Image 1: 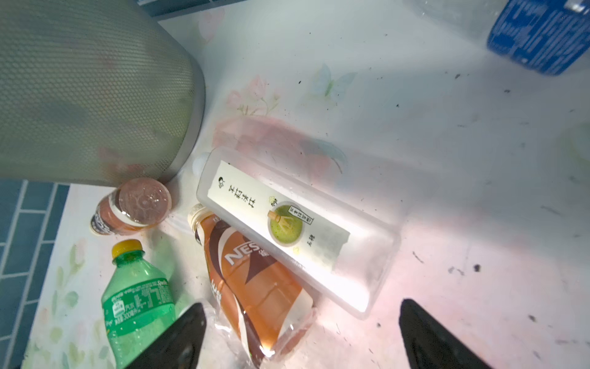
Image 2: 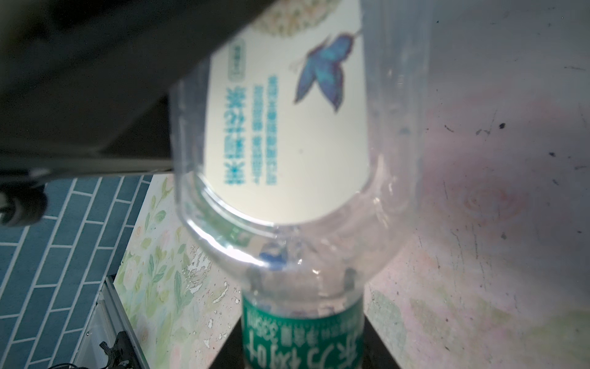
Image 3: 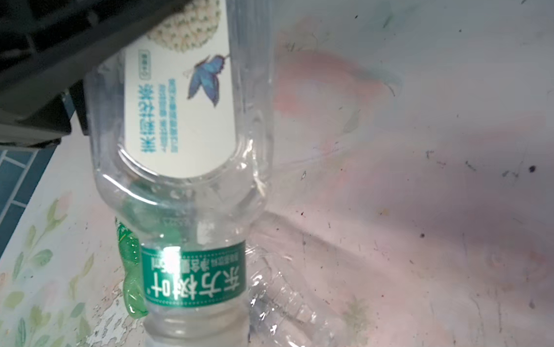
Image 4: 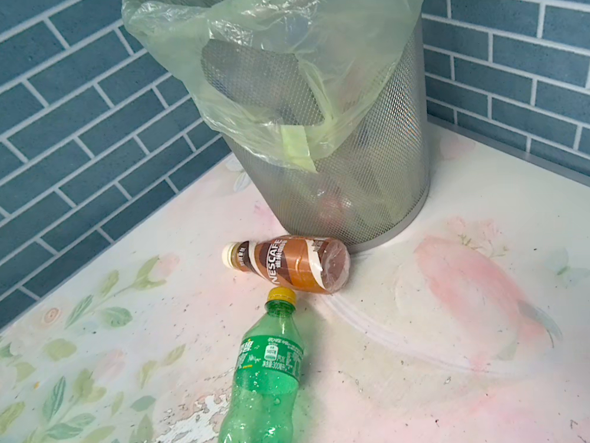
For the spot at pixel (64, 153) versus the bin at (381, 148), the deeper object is the spot at pixel (64, 153).
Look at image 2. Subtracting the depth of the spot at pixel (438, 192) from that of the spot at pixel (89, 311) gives 37.4cm.
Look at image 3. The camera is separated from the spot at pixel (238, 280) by 11.0cm.
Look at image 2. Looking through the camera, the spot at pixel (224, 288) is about 31.4cm away.
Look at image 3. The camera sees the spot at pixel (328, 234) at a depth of 28.3cm.
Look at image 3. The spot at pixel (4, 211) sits 57.6cm from the camera.
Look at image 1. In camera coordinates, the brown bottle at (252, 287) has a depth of 15.1cm.
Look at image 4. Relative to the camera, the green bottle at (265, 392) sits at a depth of 36.1cm.
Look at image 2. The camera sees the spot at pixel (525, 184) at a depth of 16.0cm.
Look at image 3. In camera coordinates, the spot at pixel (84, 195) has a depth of 48.7cm.
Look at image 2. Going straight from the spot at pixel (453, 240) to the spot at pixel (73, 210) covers 74.9cm.
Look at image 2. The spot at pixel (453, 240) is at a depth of 17.6cm.
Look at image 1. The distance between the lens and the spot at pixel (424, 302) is 15.8cm.
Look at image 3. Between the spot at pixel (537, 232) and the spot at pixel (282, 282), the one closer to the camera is the spot at pixel (537, 232).
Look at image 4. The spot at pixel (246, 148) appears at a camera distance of 38.4cm.
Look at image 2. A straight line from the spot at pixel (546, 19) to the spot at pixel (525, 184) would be 13.7cm long.
